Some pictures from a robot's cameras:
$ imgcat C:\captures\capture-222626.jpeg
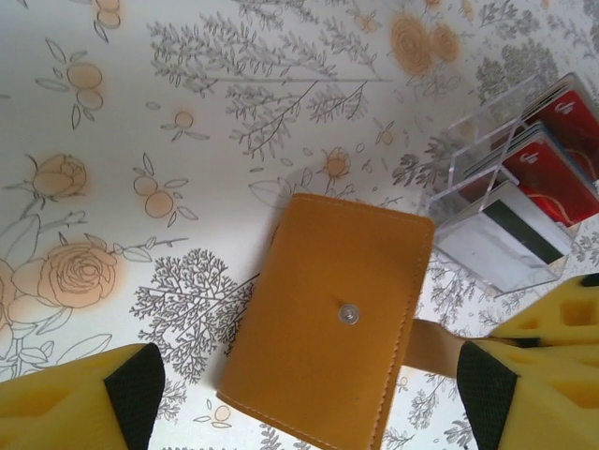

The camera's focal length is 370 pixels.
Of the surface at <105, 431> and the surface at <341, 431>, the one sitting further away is the surface at <341, 431>.
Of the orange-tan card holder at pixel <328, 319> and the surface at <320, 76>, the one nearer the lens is the orange-tan card holder at pixel <328, 319>.
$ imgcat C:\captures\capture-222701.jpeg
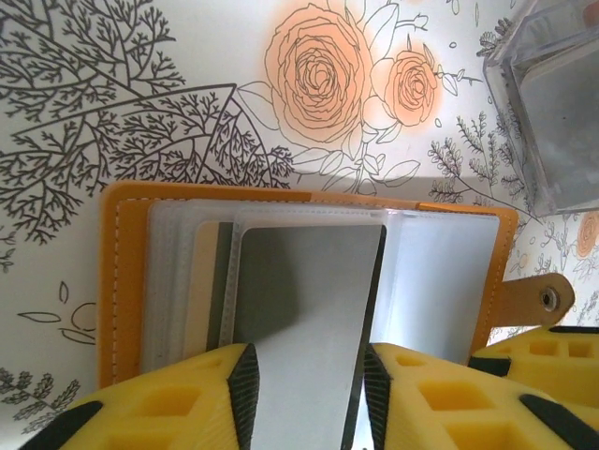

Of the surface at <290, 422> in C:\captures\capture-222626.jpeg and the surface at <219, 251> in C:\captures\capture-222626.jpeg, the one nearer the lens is the surface at <290, 422> in C:\captures\capture-222626.jpeg.
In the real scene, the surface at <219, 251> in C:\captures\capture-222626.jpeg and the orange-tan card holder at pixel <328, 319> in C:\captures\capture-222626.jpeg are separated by 2.4 inches, point to point.
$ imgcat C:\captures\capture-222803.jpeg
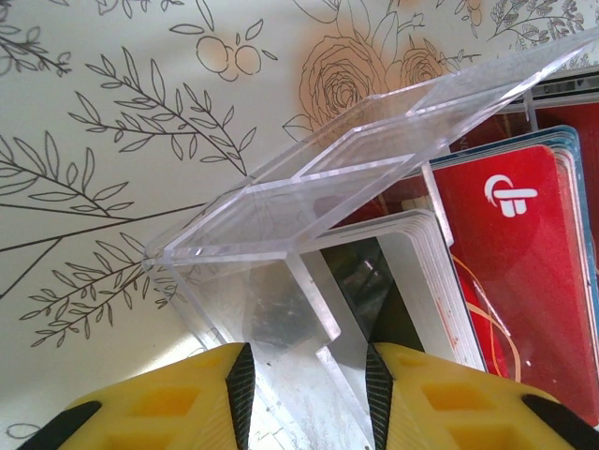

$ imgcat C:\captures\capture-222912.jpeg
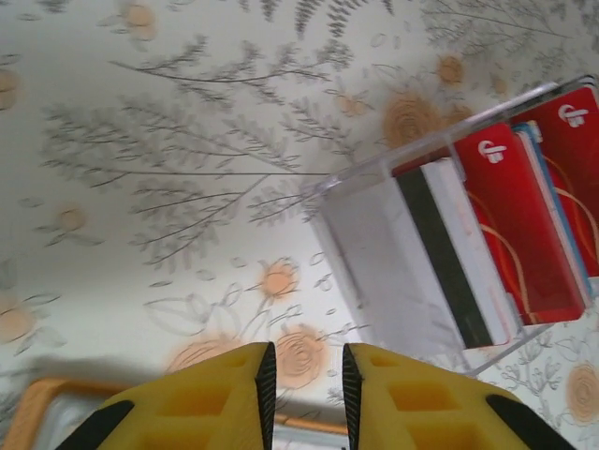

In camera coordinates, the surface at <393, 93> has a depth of 8.4 inches.
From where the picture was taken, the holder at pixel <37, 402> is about 5.1 inches away.
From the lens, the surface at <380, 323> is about 7.5 inches away.
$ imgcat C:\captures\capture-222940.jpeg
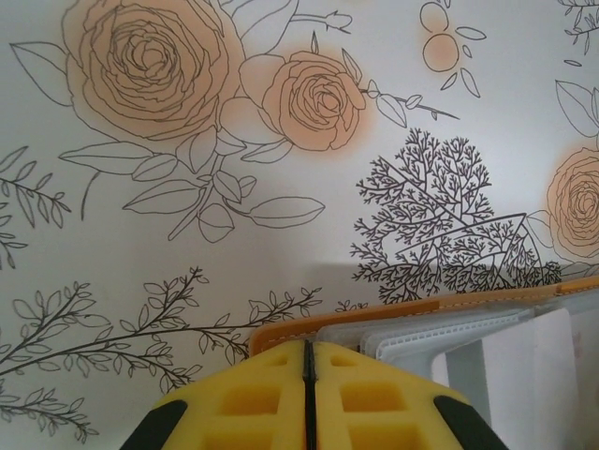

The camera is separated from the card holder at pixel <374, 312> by 4.2 inches.
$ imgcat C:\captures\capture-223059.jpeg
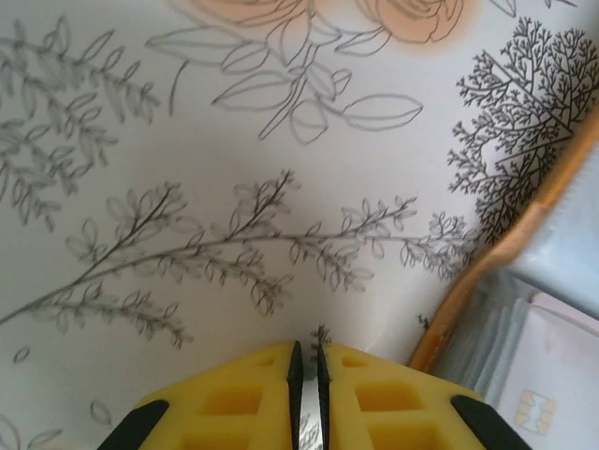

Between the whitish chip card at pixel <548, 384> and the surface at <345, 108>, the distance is 3.7 inches.
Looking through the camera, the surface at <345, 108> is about 3.4 inches away.
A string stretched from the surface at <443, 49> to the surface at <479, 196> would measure 1.5 inches.
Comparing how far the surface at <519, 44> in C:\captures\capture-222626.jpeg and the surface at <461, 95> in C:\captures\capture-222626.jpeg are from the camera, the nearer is the surface at <461, 95> in C:\captures\capture-222626.jpeg.
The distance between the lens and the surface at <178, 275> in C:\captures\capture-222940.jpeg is 3.6 inches.
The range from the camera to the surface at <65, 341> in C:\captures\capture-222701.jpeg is 3.3 inches.
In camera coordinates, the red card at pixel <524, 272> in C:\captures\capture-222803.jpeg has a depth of 3.4 inches.
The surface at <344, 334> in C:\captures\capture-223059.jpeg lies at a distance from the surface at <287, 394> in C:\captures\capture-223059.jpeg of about 1.3 inches.
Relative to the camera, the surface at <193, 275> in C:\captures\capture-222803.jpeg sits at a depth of 3.6 inches.
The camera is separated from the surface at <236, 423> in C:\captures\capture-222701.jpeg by 2.8 inches.
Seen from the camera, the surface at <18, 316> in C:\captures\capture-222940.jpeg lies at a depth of 3.2 inches.
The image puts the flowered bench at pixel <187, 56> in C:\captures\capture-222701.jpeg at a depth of 3.4 inches.
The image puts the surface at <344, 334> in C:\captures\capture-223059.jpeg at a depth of 3.8 inches.
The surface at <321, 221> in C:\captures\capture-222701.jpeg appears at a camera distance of 3.9 inches.
